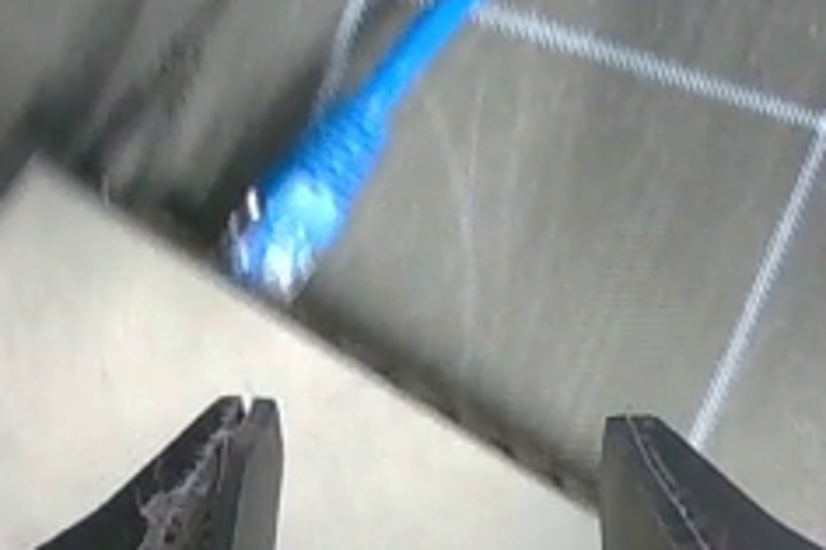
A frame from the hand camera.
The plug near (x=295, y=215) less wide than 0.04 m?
yes
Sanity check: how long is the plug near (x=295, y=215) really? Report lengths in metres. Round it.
0.03
